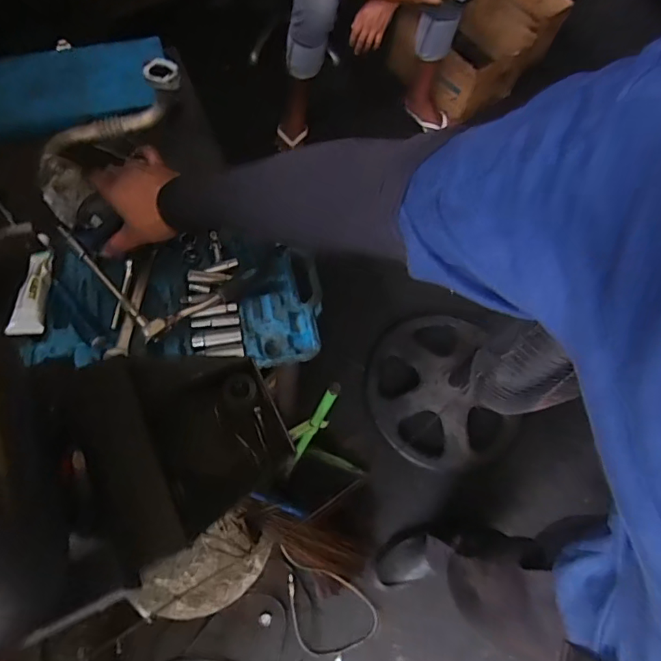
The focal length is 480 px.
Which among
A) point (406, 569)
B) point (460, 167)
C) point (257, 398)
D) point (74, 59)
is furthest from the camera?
point (406, 569)

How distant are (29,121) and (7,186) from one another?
128 millimetres

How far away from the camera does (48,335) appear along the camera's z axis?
59.9 centimetres

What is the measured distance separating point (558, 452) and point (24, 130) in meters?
1.391

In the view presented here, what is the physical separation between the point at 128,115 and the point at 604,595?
87.2 cm

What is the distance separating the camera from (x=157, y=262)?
67.7 centimetres

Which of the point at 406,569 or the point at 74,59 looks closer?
the point at 74,59

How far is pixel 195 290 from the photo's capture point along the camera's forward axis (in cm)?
65.3

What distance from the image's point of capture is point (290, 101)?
187.1 centimetres

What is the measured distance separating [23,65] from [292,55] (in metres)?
0.871

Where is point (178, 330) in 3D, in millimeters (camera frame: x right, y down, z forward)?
(-200, 0, 626)

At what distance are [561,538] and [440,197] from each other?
1.570 feet

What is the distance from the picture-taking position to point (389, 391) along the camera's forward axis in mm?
1406

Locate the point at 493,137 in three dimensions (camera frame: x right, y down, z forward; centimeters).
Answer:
(9.1, -10.8, 26.2)

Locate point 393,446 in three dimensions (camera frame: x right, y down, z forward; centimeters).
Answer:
(17.6, 32.2, 133.2)

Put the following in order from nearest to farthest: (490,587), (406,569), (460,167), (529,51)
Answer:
(460,167)
(490,587)
(406,569)
(529,51)

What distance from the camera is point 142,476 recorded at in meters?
0.341

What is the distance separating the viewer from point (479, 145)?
27.1 centimetres

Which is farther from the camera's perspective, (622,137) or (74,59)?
(74,59)

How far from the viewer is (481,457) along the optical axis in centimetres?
133.2

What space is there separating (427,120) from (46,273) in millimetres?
1558

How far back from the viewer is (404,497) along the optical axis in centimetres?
129.6
